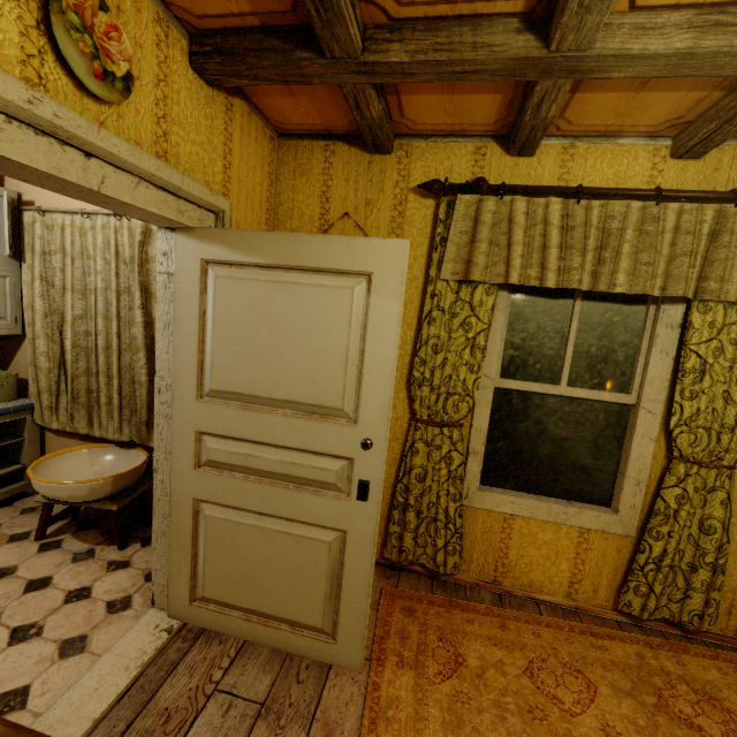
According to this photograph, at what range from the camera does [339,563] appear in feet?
5.96

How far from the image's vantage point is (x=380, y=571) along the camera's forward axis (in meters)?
2.63

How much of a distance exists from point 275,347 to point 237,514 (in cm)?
90

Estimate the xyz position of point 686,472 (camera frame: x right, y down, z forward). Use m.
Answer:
(1.83, 0.60, 2.12)

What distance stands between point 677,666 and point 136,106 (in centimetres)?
381

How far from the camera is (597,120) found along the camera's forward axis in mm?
1943

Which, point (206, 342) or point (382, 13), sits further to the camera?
point (206, 342)

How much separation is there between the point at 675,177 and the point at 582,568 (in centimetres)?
241

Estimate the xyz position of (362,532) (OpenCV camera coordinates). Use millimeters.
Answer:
(-30, 778, 1748)

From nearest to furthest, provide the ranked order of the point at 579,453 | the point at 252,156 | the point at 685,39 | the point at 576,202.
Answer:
the point at 685,39, the point at 576,202, the point at 252,156, the point at 579,453

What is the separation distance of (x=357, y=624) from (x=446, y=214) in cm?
227

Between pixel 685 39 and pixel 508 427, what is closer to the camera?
pixel 685 39

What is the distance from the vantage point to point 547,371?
7.84 feet

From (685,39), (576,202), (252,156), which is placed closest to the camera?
(685,39)

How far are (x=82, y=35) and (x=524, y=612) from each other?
3.48m

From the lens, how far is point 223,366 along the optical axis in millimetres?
1788

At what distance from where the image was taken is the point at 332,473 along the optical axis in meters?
1.74

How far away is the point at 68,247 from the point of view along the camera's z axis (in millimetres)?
2785

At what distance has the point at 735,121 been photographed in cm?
165

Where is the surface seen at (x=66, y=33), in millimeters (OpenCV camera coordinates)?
(-918, -1016, 1119)

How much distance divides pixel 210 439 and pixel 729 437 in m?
2.81

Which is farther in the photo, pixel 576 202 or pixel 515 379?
pixel 515 379

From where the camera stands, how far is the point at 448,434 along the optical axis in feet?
7.75
